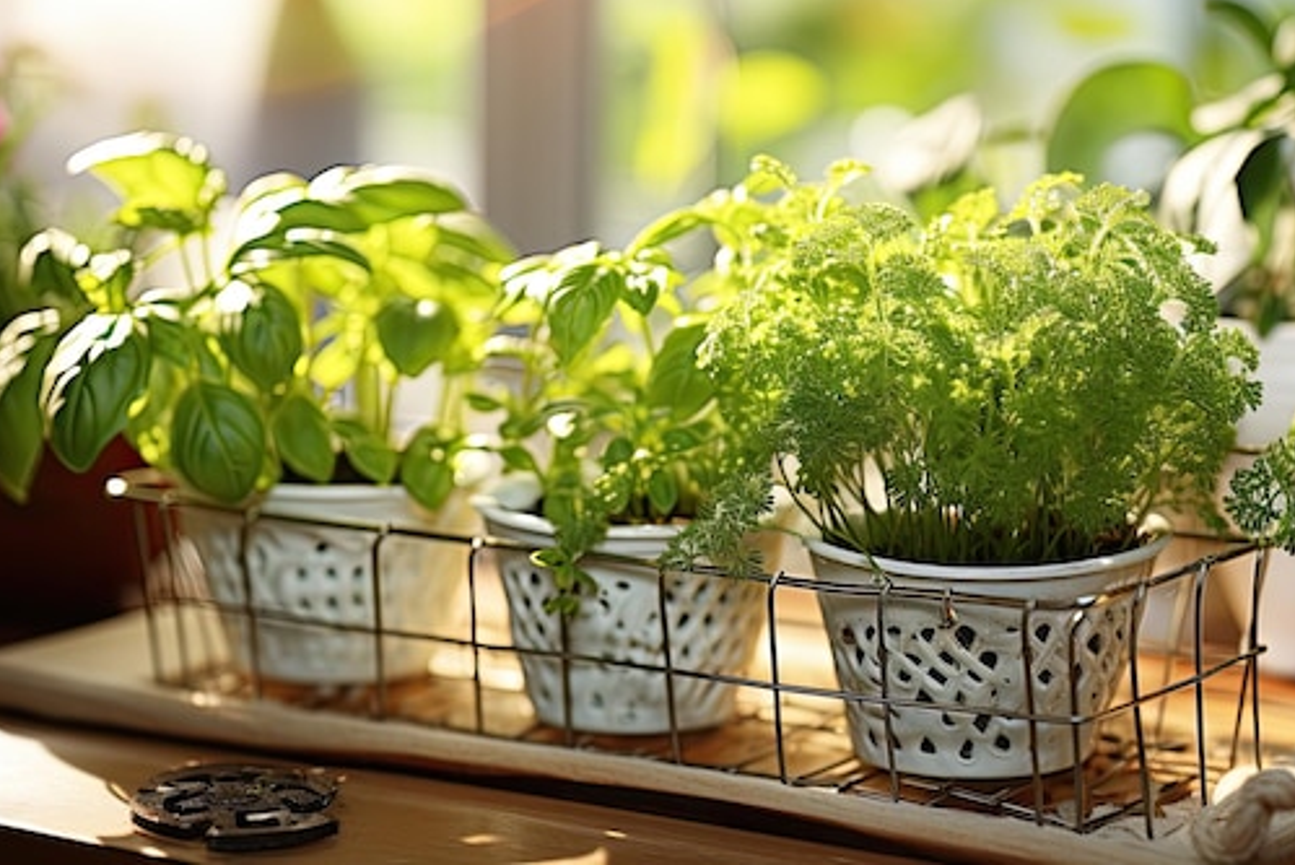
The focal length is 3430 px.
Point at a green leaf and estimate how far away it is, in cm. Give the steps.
Pixel: (14, 401)
Opposite edges: (6, 494), (29, 313)
Apparent size = sqrt((29 - 6)^2 + (494 - 313)^2) = 182 px
True size: about 6.3 cm
Distance from the camera = focal length * true size / apparent size = 3430 * 6.3 / 182 = 118.7 cm
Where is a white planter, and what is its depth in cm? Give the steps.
Pixel: (979, 658)
Opposite edges: (836, 668), (1130, 650)
Apparent size = sqrt((1130 - 836)^2 + (668 - 650)^2) = 295 px
True size: about 9.4 cm
Distance from the camera = focal length * true size / apparent size = 3430 * 9.4 / 295 = 109.3 cm
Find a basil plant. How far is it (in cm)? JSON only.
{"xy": [247, 325], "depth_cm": 117.6}
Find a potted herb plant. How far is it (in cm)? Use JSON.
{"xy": [995, 450], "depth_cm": 107.6}
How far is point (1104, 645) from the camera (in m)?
1.10
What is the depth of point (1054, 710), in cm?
110.7
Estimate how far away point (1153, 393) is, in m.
1.08
